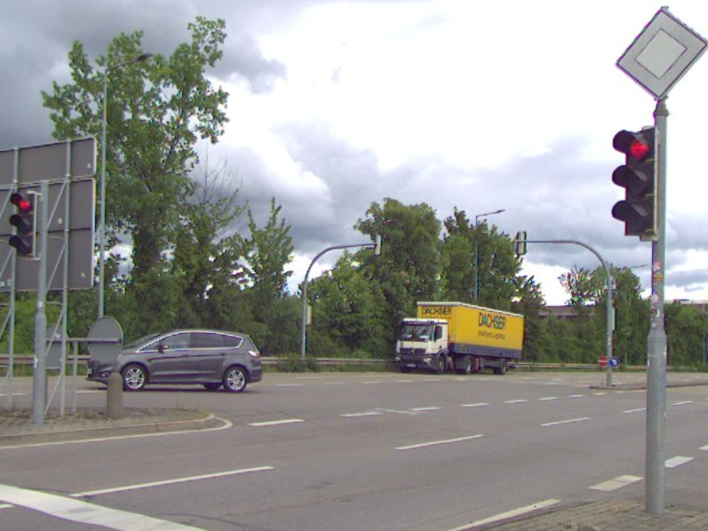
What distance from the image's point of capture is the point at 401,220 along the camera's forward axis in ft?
179

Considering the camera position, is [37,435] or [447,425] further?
[447,425]

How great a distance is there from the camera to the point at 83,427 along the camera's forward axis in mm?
12162

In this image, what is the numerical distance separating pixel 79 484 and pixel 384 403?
11954 millimetres

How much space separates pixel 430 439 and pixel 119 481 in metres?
6.16

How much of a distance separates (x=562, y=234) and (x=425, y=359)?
12948 millimetres

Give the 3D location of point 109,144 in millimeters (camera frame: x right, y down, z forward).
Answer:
(-9759, -4631, 34571)

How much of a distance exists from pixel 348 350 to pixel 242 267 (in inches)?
322

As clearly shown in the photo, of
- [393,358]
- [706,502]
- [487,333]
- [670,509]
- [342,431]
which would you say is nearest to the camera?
[670,509]

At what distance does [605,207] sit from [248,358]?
16.8 metres

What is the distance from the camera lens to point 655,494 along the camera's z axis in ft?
30.9

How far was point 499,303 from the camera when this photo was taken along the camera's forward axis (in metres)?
67.9

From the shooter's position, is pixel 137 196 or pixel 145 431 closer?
pixel 145 431

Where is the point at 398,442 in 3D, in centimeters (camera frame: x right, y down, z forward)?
(62, 247, 1260)

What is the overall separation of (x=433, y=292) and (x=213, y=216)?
21.9 m

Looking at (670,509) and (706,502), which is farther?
(706,502)

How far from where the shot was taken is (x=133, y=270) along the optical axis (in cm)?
3724

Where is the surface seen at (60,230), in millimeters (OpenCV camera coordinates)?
(-4741, -546, 13834)

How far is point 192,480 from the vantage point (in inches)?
331

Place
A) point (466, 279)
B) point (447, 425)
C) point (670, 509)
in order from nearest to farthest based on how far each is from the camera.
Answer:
1. point (670, 509)
2. point (447, 425)
3. point (466, 279)

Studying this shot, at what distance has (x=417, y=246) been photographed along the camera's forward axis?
185 ft

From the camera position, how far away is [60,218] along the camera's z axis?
1383 cm

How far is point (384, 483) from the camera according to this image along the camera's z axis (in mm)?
9069
